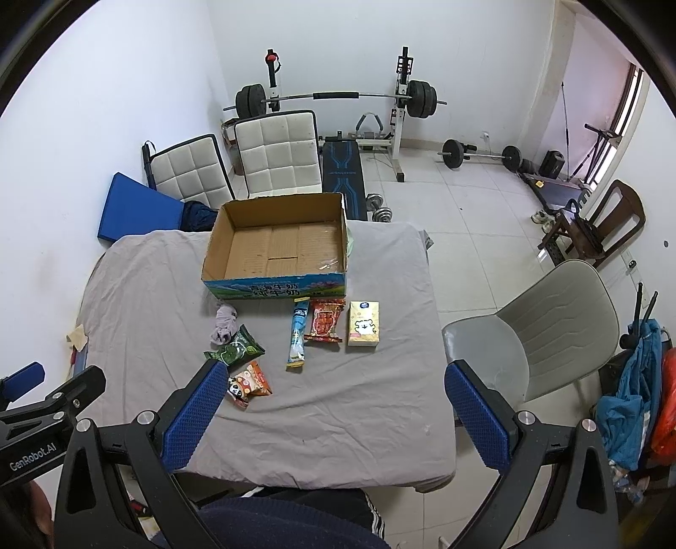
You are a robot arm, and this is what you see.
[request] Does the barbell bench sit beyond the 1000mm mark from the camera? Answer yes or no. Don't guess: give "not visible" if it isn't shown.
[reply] yes
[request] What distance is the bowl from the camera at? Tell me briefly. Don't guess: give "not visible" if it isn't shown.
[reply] not visible
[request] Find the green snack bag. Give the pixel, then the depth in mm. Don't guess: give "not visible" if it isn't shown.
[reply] (235, 349), 551mm
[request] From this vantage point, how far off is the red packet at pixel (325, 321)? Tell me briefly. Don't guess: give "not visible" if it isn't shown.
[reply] The depth of the red packet at pixel (325, 321) is 596mm.
